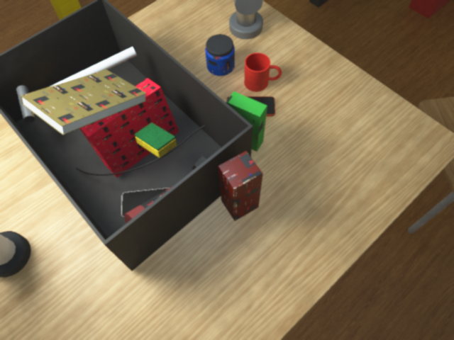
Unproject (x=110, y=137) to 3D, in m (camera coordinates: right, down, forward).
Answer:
(-0.288, -0.081, 0.955)

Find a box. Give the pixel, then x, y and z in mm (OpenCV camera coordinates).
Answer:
[240,185], at (28, 32, 823)

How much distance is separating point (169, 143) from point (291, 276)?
16.91 inches

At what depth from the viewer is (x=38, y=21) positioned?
251.7 centimetres

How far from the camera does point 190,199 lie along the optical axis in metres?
0.893

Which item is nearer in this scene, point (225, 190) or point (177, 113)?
point (225, 190)

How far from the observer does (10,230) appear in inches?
39.16

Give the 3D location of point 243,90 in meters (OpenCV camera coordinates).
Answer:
(0.051, -0.246, 1.189)

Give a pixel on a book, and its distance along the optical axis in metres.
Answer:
(83, 100), 0.890 metres

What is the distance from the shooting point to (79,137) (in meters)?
1.120

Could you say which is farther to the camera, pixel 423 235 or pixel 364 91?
pixel 423 235

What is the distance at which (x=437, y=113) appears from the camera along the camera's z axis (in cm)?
155.5

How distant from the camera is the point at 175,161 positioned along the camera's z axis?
107.4 centimetres

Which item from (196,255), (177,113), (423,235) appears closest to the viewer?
(196,255)

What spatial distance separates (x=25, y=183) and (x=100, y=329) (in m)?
0.453

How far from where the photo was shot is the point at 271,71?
122.2cm

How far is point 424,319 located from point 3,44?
2.760m

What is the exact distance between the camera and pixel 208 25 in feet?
4.338

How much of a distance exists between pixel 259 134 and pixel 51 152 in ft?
1.937
